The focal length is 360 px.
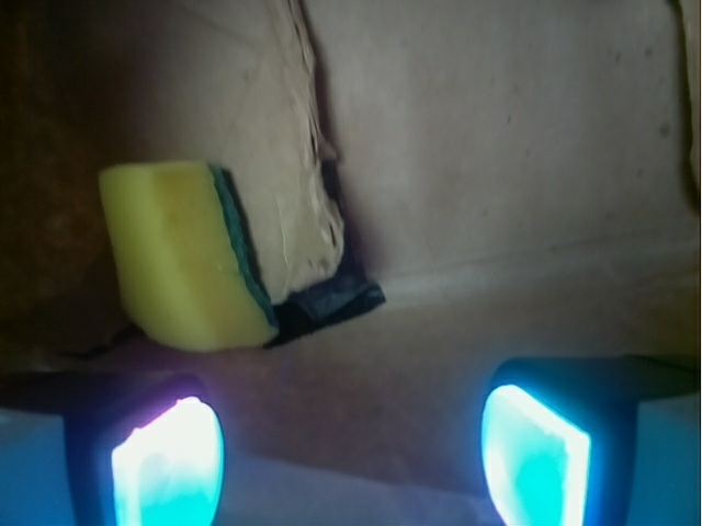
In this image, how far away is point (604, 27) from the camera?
0.284 ft

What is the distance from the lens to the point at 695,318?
9.7 centimetres

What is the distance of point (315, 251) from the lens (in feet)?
0.336

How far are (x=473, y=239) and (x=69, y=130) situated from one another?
150 millimetres

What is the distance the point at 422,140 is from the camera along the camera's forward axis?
0.108m

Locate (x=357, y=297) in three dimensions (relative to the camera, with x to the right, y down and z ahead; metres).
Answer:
(0.008, 0.010, 0.127)

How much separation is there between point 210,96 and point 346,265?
72mm

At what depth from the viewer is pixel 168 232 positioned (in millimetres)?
106

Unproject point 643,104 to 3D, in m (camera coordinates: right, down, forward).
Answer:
(0.084, -0.044, 0.089)

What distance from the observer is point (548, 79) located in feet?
0.308

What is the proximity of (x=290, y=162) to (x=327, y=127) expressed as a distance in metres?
0.016

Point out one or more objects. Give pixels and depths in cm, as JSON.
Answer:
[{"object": "green sponge", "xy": [188, 253], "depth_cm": 10.8}]

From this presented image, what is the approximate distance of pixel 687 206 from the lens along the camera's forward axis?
3.62 inches

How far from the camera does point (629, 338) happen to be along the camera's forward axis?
0.103 meters

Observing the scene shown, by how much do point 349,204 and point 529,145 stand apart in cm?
5.6
